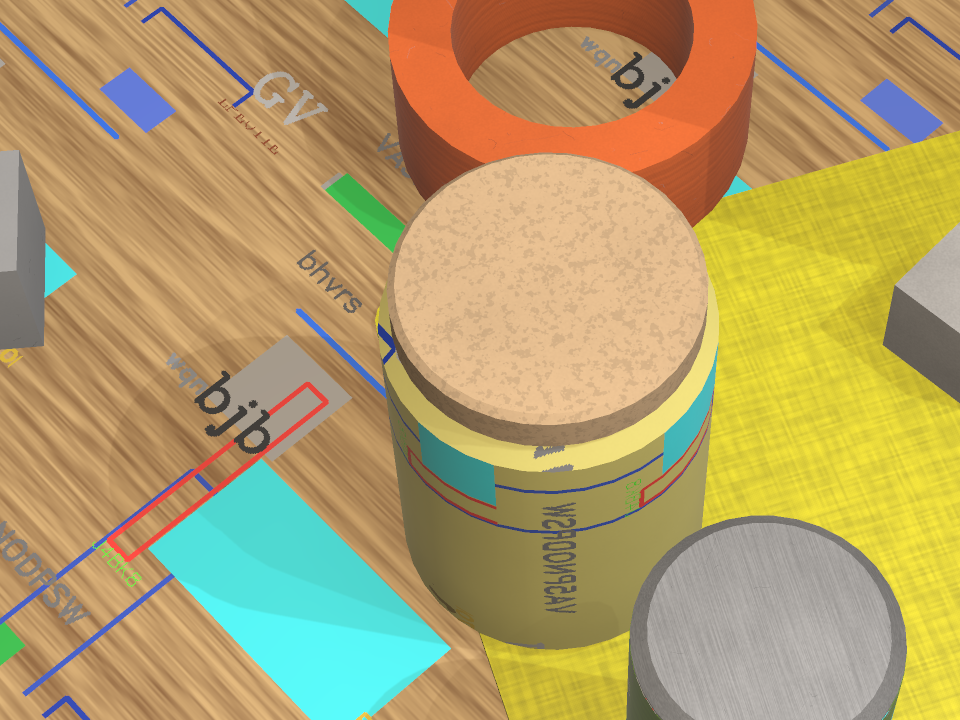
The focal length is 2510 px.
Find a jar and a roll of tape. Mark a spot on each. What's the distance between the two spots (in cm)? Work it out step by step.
Jar: at (548, 393), depth ≈ 61.7 cm
Roll of tape: at (647, 142), depth ≈ 76.0 cm
Difference across the image ≈ 8.1 cm
Depth difference = 76.0 - 61.7 = 14.3 cm
Distance = sqrt(difference across the image^2 + depth difference^2) = sqrt(8.1^2 + 14.3^2) = 16.4 cm
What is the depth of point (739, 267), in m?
0.79
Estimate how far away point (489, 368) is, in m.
0.62
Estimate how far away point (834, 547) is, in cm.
60.7
